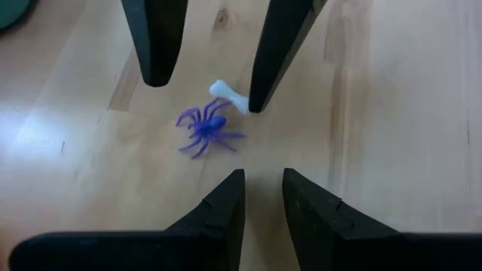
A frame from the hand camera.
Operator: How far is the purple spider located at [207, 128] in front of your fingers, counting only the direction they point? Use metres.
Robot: 0.019 m
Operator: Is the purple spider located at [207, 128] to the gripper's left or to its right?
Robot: Left
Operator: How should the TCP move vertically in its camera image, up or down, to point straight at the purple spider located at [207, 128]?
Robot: Up
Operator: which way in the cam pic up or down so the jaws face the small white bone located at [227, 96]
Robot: Up
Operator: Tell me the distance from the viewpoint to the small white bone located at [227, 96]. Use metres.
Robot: 0.126 m
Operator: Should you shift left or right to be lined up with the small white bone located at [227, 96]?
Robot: Left
